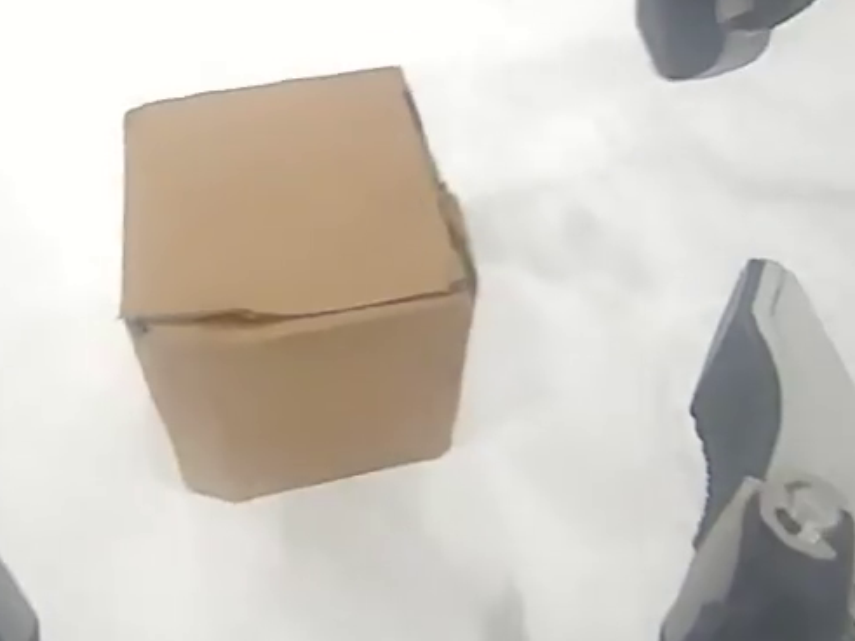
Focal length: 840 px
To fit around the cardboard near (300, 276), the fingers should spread 8.1 centimetres.
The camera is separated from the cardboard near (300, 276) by 19.4 centimetres.
